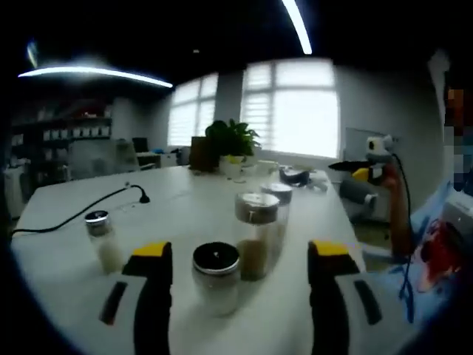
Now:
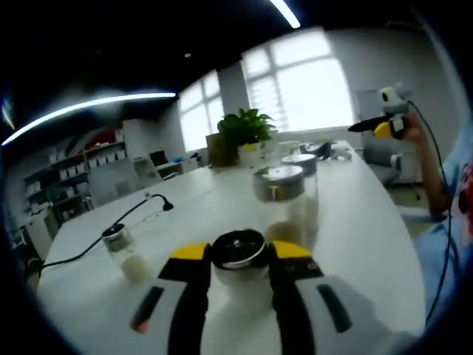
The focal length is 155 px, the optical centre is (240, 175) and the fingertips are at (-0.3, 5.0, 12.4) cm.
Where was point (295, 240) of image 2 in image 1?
[260, 258]
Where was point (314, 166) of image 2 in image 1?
[289, 196]
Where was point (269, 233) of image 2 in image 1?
[239, 247]
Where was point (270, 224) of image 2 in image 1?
[241, 240]
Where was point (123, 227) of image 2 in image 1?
[106, 215]
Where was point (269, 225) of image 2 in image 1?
[240, 241]
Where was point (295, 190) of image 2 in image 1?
[269, 217]
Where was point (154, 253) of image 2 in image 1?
[128, 244]
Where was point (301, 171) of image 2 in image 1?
[277, 201]
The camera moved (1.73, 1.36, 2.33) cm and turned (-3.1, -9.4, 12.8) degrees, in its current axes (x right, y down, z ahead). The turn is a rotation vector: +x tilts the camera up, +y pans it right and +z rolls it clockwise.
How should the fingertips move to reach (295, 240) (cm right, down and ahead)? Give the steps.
Match in image 1: (260, 258)
Lens distortion: too large to triangulate
Estimated depth ≈ 15.9 cm
Right of the camera ≈ 6.3 cm
Down from the camera ≈ 7.5 cm
From the fingertips = (right, down, depth) − fingertips = (6.3, 7.5, 15.9) − (-0.3, 5.0, 12.4) = (6.6, 2.5, 3.5) cm
Between the fingers? no
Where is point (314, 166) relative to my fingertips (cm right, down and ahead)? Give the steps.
Match in image 1: (289, 196)
Lens distortion: small
Without the rotation = (289, 196) rotated by (3.1, 9.4, -12.8) degrees = (321, 174)
Disparity in y = 174 − 166 = 8 px, too small to triangulate
Estimated depth ≈ 20.3 cm
Right of the camera ≈ 10.5 cm
Down from the camera ≈ -1.4 cm
From the fingertips = (right, down, depth) − fingertips = (10.5, -1.4, 20.3) − (-0.3, 5.0, 12.4) = (10.8, -6.4, 7.9) cm
Between the fingers? no
